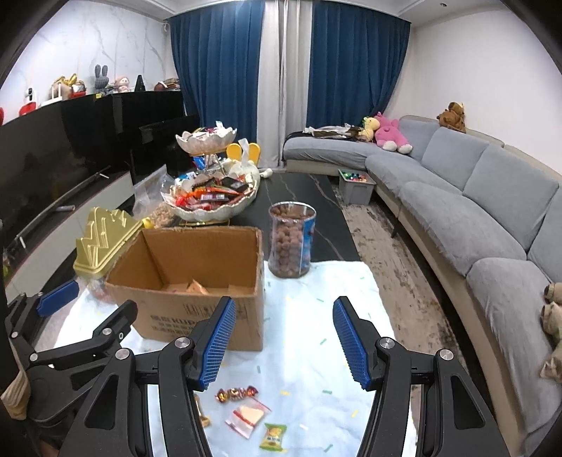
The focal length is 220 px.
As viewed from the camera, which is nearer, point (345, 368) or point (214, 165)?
point (345, 368)

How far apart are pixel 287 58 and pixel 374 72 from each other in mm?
1053

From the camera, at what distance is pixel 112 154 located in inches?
52.14

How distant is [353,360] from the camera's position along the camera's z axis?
8.0cm

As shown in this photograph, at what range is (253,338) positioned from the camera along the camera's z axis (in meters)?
0.29

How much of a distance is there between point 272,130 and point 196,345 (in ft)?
8.68

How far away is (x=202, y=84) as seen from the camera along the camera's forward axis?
2000 millimetres

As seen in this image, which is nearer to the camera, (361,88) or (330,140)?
(330,140)

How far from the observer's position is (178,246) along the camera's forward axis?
1.204ft

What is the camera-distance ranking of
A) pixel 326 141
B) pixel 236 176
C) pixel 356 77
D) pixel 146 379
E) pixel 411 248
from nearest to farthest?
pixel 146 379 → pixel 236 176 → pixel 411 248 → pixel 326 141 → pixel 356 77

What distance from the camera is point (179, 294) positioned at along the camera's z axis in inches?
9.16

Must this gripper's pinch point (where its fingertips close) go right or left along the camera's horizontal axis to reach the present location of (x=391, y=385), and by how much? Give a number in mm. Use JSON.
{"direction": "right", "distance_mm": 35}

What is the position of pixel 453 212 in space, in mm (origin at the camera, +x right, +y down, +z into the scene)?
(765, -133, 753)

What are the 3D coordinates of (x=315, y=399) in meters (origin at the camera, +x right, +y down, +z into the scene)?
(0.047, 0.233, 0.256)

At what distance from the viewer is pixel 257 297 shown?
25.1cm

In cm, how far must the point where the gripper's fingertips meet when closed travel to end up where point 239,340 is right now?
21.5

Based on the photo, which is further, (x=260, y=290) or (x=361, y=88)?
(x=361, y=88)

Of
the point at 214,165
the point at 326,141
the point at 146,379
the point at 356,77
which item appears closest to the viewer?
the point at 146,379

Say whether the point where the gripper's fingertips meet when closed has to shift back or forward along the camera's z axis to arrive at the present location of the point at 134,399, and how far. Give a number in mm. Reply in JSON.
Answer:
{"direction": "back", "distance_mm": 83}

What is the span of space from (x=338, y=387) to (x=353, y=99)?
281.9cm

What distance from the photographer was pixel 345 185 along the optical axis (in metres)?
1.65

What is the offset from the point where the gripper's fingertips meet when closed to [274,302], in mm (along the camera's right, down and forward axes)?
(-20, 82, 285)

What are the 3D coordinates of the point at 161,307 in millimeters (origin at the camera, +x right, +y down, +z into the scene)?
(-165, 88, 249)

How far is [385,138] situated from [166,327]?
2.39m

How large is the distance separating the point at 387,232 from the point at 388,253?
0.24 metres

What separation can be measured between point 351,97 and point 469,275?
7.988 feet

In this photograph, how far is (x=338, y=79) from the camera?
1.99 metres
